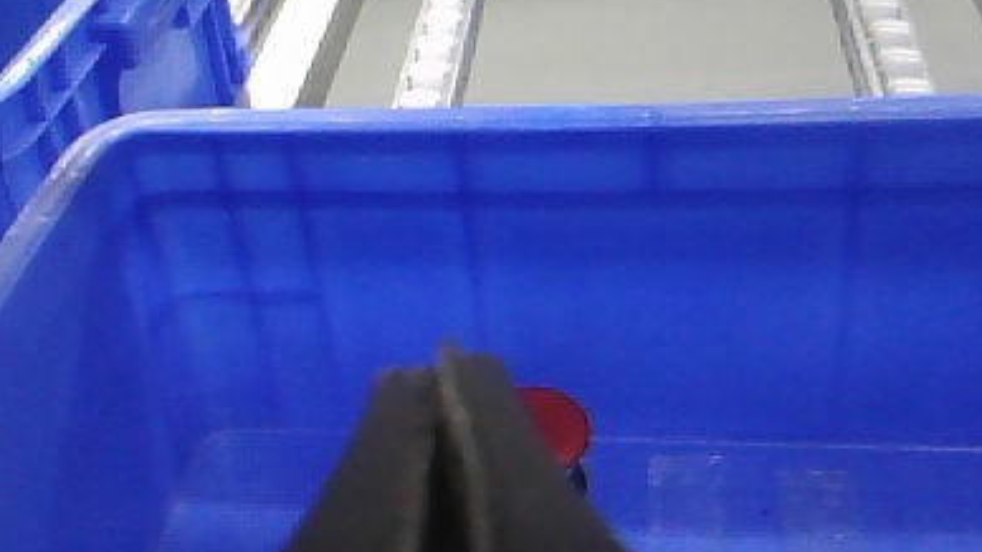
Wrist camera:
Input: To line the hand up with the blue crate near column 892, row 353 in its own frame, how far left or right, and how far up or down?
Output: 6.9 in to the right; 6.9 in down
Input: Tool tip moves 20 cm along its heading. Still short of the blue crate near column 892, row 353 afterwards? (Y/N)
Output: Y
